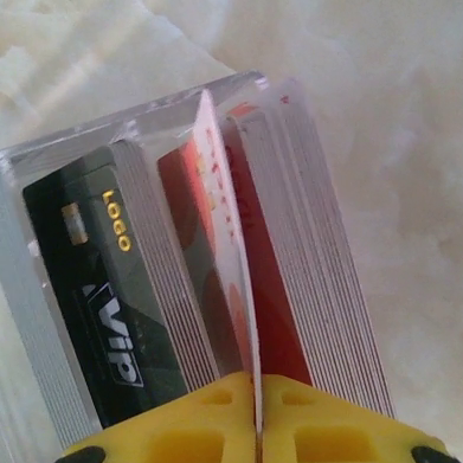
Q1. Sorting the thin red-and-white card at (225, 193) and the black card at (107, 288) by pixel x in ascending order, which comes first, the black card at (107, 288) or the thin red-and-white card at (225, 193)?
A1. The black card

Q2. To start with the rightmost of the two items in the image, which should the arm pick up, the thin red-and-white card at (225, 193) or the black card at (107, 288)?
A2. The thin red-and-white card

